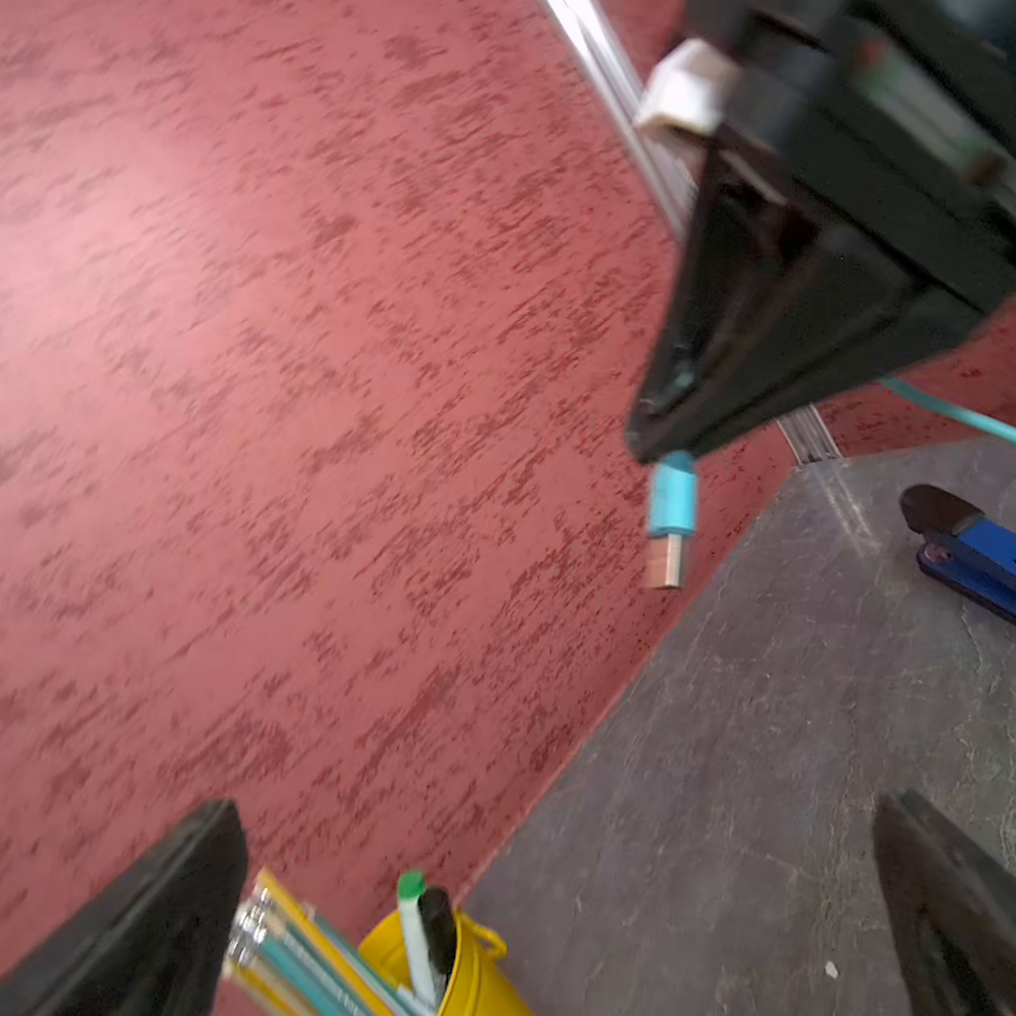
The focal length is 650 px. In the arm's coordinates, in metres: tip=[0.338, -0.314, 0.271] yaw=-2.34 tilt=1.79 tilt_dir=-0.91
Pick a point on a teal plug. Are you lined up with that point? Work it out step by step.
Teal plug: at (674, 476)
Where the gripper would land if it went straight down: below the image
Gap right in the image ≈ 0.042 m
Gap up in the image ≈ 0.081 m
Image right, in the arm's axes = (cos(yaw), sin(yaw)) = (cos(-2.34), sin(-2.34)) = (-0.696, -0.718)
Image up, in the arm's axes = (-sin(yaw), cos(yaw)) = (0.718, -0.696)
Move = gap right × image right + gap up × image up = 0.042 × (-0.696, -0.718) + 0.081 × (0.718, -0.696) = (0.029, -0.087) m
Target = tip + move = (0.338, -0.314) + (0.029, -0.087) = (0.367, -0.401) m
Length of the move = √(0.029² + (-0.087)²) = 0.092 m
Lined up (within 0.02 m)? 0.092 ≥ 0.02, so no
